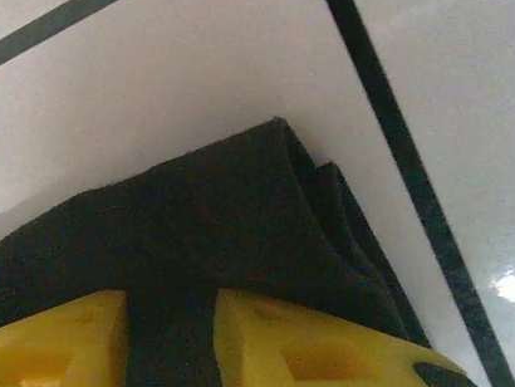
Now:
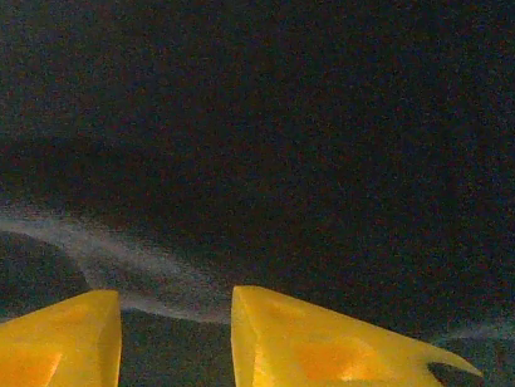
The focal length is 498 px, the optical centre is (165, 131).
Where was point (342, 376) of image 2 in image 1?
on the gripper
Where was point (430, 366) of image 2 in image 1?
on the gripper
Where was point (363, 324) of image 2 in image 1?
on the gripper
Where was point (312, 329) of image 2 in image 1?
on the gripper
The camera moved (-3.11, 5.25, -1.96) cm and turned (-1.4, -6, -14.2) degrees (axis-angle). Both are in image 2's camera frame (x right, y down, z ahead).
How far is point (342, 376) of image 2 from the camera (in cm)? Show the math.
Match in image 1: it moves with the camera, so can't triangulate
Depth by eye ≈ 7.2 cm
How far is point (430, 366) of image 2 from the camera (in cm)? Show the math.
Match in image 1: it moves with the camera, so can't triangulate
Depth by eye ≈ 6.2 cm
